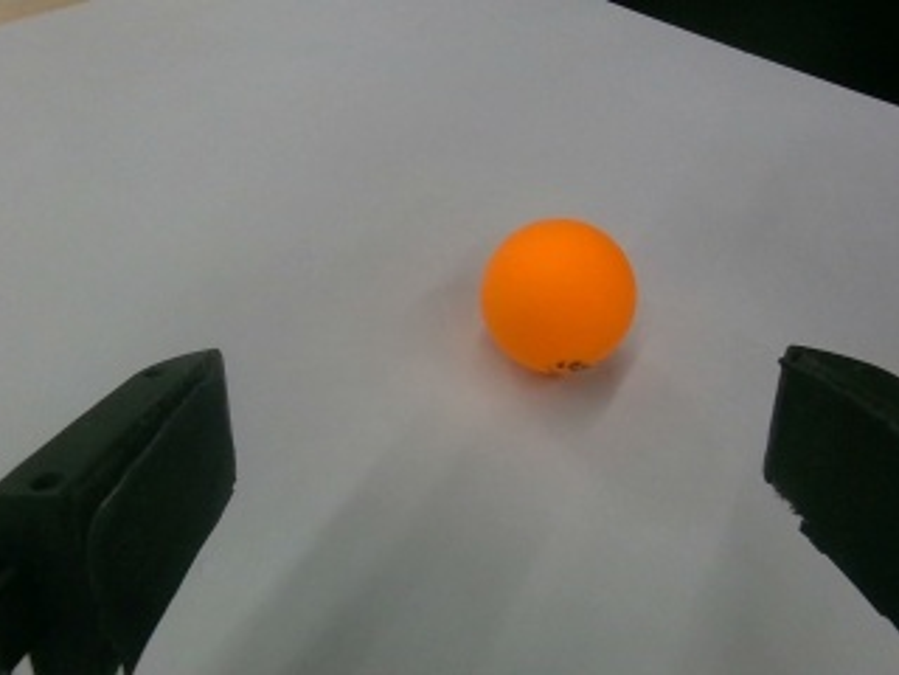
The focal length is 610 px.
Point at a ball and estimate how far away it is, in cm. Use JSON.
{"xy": [560, 296], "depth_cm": 14.2}
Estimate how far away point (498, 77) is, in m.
0.271
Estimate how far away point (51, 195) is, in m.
0.192
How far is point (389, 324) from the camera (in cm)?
17.3
